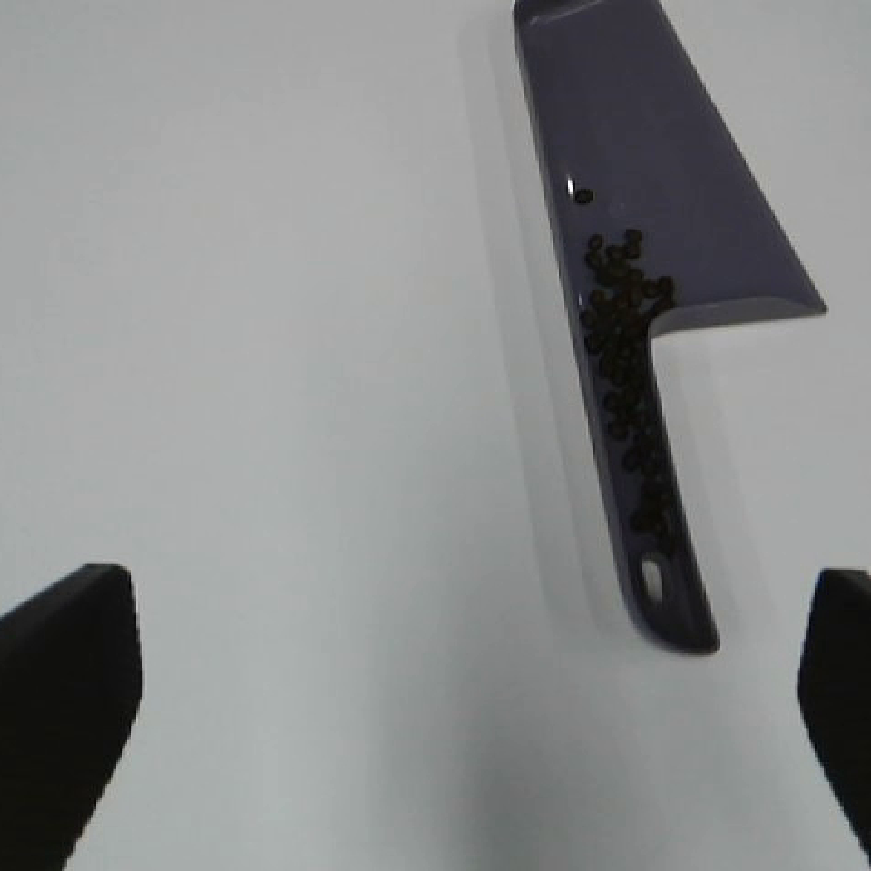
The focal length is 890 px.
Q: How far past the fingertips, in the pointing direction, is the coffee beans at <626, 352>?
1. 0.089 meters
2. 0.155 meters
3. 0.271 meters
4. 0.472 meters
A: 3. 0.271 meters
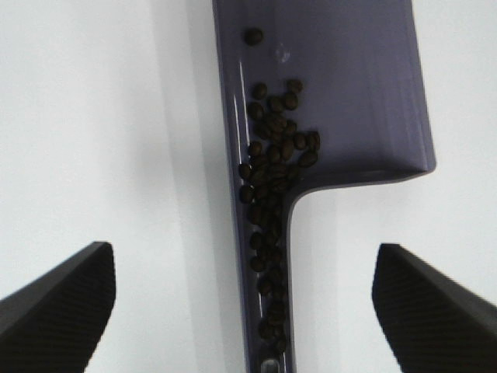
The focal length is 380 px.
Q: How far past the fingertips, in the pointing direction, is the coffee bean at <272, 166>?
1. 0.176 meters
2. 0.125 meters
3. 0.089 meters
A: 2. 0.125 meters
